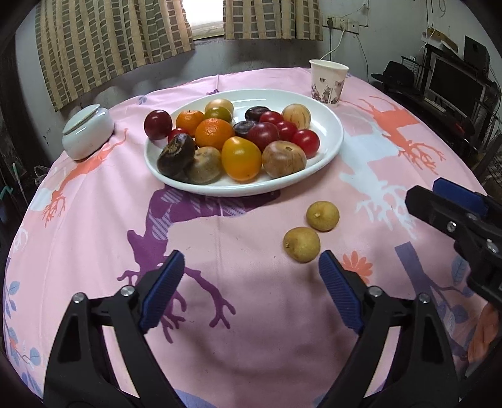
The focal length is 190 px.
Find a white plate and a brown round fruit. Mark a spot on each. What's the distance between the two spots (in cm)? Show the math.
White plate: at (325, 122), depth ≈ 23.8 cm
Brown round fruit: at (283, 158), depth ≈ 16.1 cm
Difference across the image ≈ 10.3 cm
Depth difference = 23.8 - 16.1 = 7.7 cm
Straight-line distance = √(difference across the image² + depth difference²) = √(10.3² + 7.7²) = 12.9 cm
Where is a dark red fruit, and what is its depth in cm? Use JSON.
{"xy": [157, 125], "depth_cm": 20.7}
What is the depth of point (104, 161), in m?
0.258
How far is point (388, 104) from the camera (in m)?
0.293
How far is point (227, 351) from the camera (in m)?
0.101
